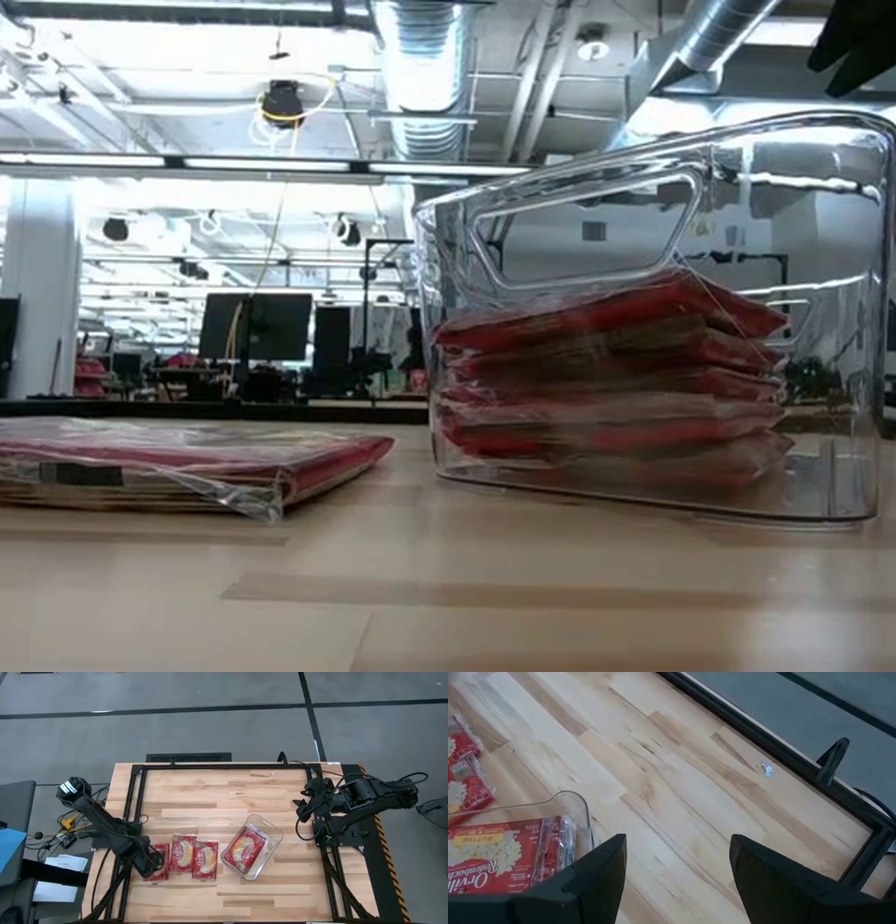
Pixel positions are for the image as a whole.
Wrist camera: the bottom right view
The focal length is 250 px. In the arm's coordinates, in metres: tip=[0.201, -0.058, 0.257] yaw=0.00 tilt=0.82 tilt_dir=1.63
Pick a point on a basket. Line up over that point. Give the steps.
Basket: at (572, 805)
Spot straight below the gripper: (677, 901)
Error right in the picture ≈ -0.168 m
Error up in the picture ≈ 0.147 m
Picture right, in the arm's axes = (cos(yaw), sin(yaw)) = (cos(0.00), sin(0.00)) = (1.000, 0.000)
Picture up, in the arm's axes = (-sin(yaw), cos(yaw)) = (0.000, 1.000)
Move = error right * picture right + error up * picture up = -0.168 * (1.000, 0.000) + 0.147 * (0.000, 1.000) = (-0.168, 0.147) m
Target = tip + move = (0.201, -0.058) + (-0.168, 0.147) = (0.033, 0.089) m
Distance to move = sqrt((-0.168)^2 + 0.147^2) = 0.223 m
Lined up before moving (within 0.02 m)? 0.223 >= 0.02, so no
